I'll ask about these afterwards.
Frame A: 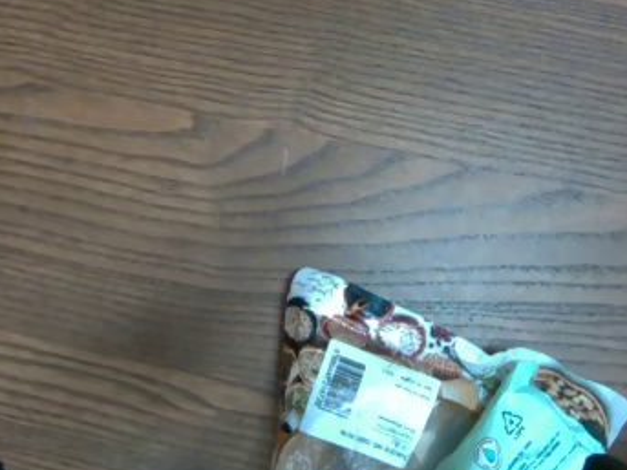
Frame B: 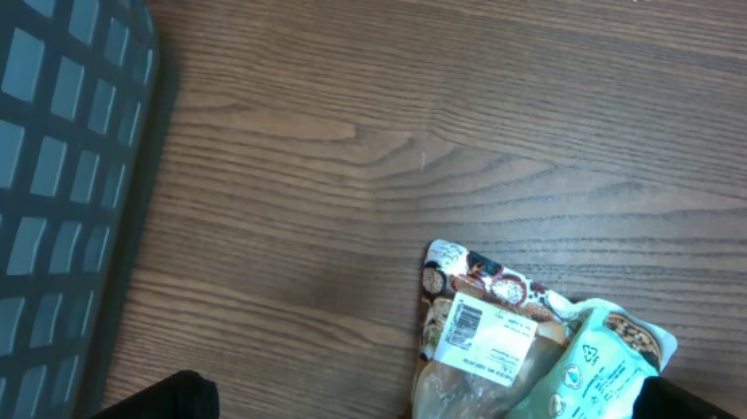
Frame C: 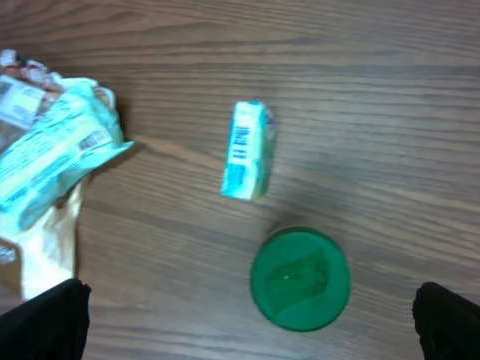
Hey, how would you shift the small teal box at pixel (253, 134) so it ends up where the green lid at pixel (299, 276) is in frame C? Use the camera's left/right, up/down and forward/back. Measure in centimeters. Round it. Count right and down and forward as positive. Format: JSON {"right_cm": 3, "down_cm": 10, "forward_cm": -4}
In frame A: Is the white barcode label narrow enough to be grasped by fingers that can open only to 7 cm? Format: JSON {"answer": true}
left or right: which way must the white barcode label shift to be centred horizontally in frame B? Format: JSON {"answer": "left"}
